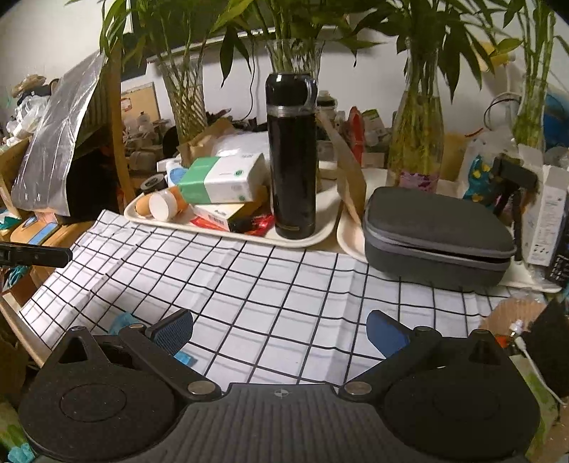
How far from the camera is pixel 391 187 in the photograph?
374 millimetres

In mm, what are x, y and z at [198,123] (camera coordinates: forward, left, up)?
(535, 184, 279)

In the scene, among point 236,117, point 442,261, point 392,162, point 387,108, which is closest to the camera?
point 442,261

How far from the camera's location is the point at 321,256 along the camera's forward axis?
1.238 feet

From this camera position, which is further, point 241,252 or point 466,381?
point 241,252

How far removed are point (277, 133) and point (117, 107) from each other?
639 mm

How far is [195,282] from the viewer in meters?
0.356

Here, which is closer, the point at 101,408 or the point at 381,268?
the point at 101,408

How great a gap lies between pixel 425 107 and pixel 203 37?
0.451 metres

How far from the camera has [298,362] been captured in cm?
25.7

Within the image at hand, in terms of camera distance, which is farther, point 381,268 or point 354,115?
point 354,115

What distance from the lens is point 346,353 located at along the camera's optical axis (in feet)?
0.845

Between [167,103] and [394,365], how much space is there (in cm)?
141.2

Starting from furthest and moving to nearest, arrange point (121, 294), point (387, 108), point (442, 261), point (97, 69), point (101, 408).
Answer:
point (387, 108) > point (97, 69) > point (121, 294) > point (442, 261) > point (101, 408)

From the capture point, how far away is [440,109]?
1.173 feet

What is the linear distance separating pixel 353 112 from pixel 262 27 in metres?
0.423

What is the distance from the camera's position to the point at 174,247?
1.364 ft

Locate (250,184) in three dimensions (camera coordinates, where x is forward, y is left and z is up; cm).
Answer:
(40.1, 4.6, 9.8)

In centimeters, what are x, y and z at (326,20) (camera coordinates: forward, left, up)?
(27.8, -6.7, 32.8)

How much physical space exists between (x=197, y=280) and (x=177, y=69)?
1.429 feet

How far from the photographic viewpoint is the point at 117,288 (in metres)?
0.353

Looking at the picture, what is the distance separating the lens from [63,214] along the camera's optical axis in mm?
538

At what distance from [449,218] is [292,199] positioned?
21.9 cm
